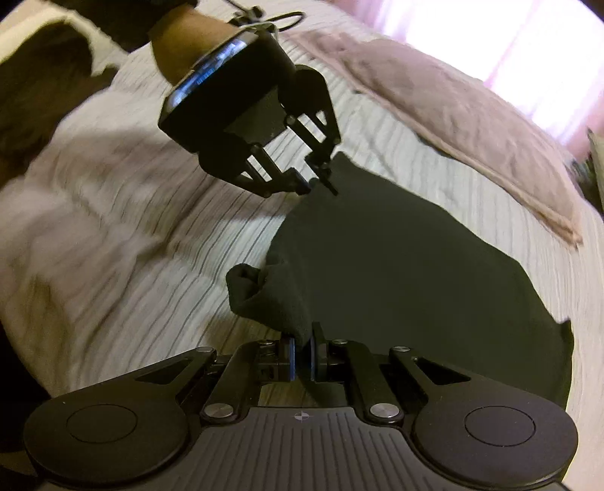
Question: distance from camera to the bed seen at (132, 246)?
Answer: roughly 27.1 cm

Question: How much distance separates the camera from the surface at (515, 313)?
Answer: roughly 26.1 cm

Question: The surface at (379, 218) is how far from the camera?
Answer: roughly 30.0 cm

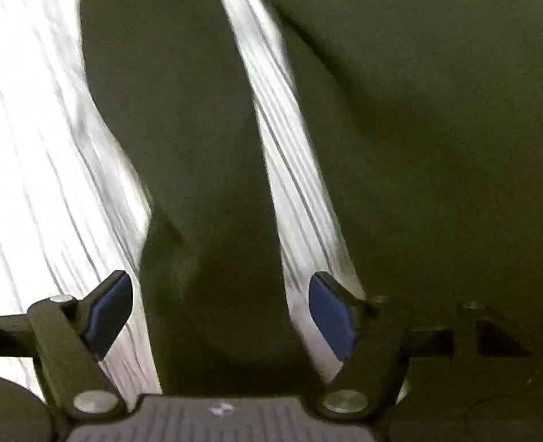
Question: distance from camera to the surface at (266, 295)?
Answer: roughly 20.1 cm

Question: How much distance separates the camera from the surface at (450, 52)?
Answer: roughly 18.7 cm

Question: The surface at (217, 139) is how far from the camera?
Answer: roughly 19.6 cm

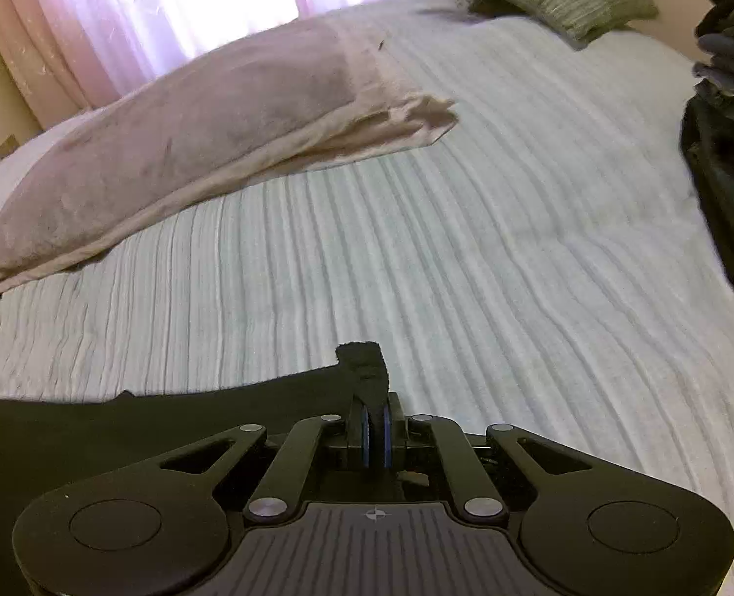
Question: distance from camera to the long mauve pillow seen at (190, 134)?
Answer: roughly 34.7 cm

Question: How much distance separates the camera from the bed seen at (473, 209)?
Answer: roughly 28.6 cm

Question: The surface at (535, 542) is how far from the camera?
Answer: roughly 4.3 cm

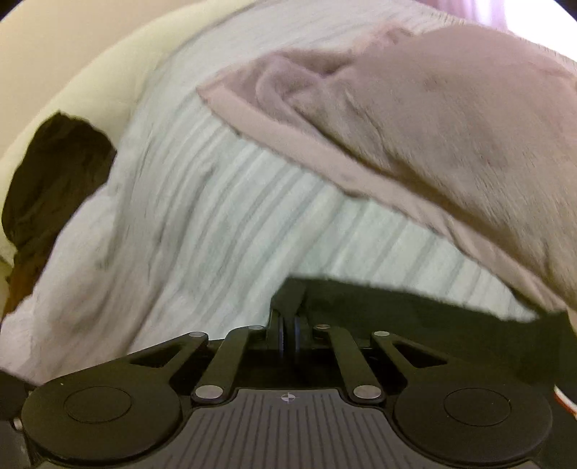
Question: distance from camera to the surface at (309, 336)?
Answer: roughly 9.3 cm

Question: How much distance separates the camera from the surface at (89, 389)?
Answer: roughly 4.5 cm

Question: The surface at (216, 322) is how far from the camera?
Answer: roughly 16.7 cm

